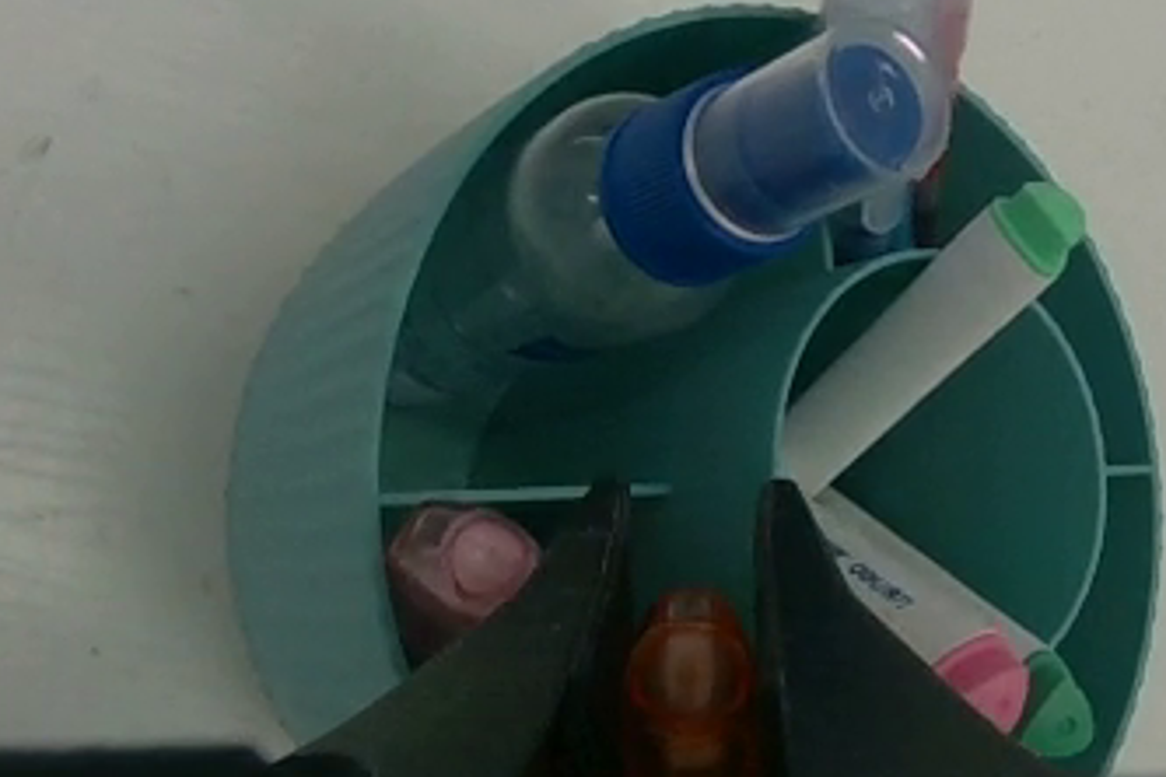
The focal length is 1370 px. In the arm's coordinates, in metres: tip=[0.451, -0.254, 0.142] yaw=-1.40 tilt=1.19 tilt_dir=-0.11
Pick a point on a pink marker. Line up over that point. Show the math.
Pink marker: at (456, 561)
Spot straight below the gripper: (308, 637)
Offset right in the picture ≈ -0.013 m, ignoring height (the point only appears right of the landing spot because of the viewpoint)
Offset up in the picture ≈ 0.004 m
Picture right, in the arm's axes = (cos(yaw), sin(yaw)) = (cos(-1.40), sin(-1.40)) = (0.170, -0.985)
Picture up, in the arm's axes = (-sin(yaw), cos(yaw)) = (0.985, 0.170)
Move = offset right × picture right + offset up × picture up = -0.013 × (0.170, -0.985) + 0.004 × (0.985, 0.170) = (0.002, 0.013) m
Target = tip + move = (0.451, -0.254) + (0.002, 0.013) = (0.453, -0.241) m
Distance to move = √(0.002² + 0.013²) = 0.013 m
Lined up already (within 0.02 m)? 0.013 < 0.02, so yes
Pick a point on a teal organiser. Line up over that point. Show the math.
Teal organiser: at (1017, 474)
Spot straight below the gripper: (308, 637)
Offset right in the picture ≈ 0.071 m
Offset up in the picture ≈ 0.022 m
Picture right, in the arm's axes = (cos(yaw), sin(yaw)) = (cos(-1.40), sin(-1.40)) = (0.170, -0.985)
Picture up, in the arm's axes = (-sin(yaw), cos(yaw)) = (0.985, 0.170)
Move = offset right × picture right + offset up × picture up = 0.071 × (0.170, -0.985) + 0.022 × (0.985, 0.170) = (0.034, -0.066) m
Target = tip + move = (0.451, -0.254) + (0.034, -0.066) = (0.485, -0.320) m
Distance to move = √(0.034² + (-0.066)²) = 0.074 m
Lined up already (within 0.02 m)? 0.074 ≥ 0.02, so no
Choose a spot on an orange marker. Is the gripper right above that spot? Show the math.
Orange marker: at (691, 736)
Spot straight below the gripper: (308, 637)
Offset right in the picture ≈ -0.017 m, ignoring height (the point only appears right of the landing spot because of the viewpoint)
Offset up in the picture ≈ -0.016 m
Picture right, in the arm's axes = (cos(yaw), sin(yaw)) = (cos(-1.40), sin(-1.40)) = (0.170, -0.985)
Picture up, in the arm's axes = (-sin(yaw), cos(yaw)) = (0.985, 0.170)
Move = offset right × picture right + offset up × picture up = -0.017 × (0.170, -0.985) + (-0.016) × (0.985, 0.170) = (-0.019, 0.014) m
Target = tip + move = (0.451, -0.254) + (-0.019, 0.014) = (0.432, -0.240) m
Distance to move = √((-0.019)² + 0.014²) = 0.024 m
Lined up (within 0.02 m)? 0.024 ≥ 0.02, so no
